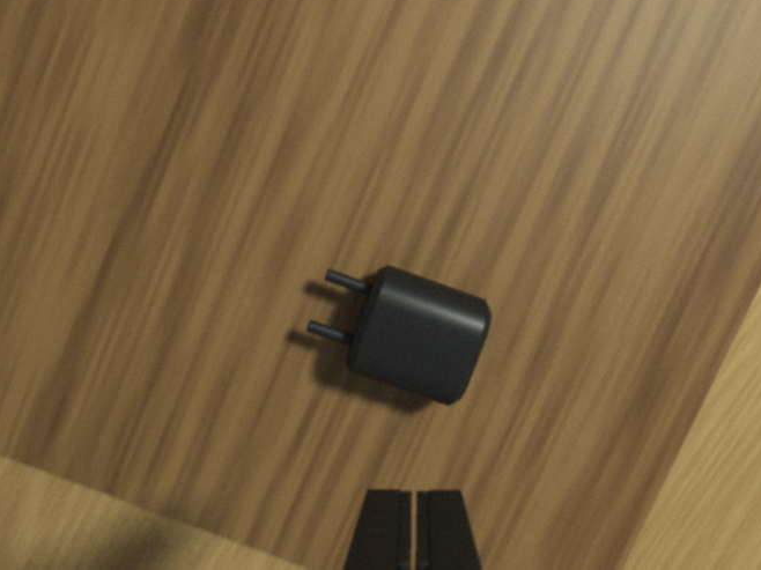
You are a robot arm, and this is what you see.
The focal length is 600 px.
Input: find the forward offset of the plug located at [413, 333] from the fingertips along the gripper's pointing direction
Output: Roughly 8.8 cm.
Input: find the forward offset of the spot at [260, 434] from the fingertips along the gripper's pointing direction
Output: Roughly 10.9 cm.
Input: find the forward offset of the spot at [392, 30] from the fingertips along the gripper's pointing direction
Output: Roughly 11.4 cm.
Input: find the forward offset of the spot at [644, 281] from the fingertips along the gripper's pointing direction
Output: Roughly 11.9 cm.
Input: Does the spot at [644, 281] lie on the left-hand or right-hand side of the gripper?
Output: My answer: right.
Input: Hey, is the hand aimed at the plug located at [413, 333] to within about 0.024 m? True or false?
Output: true
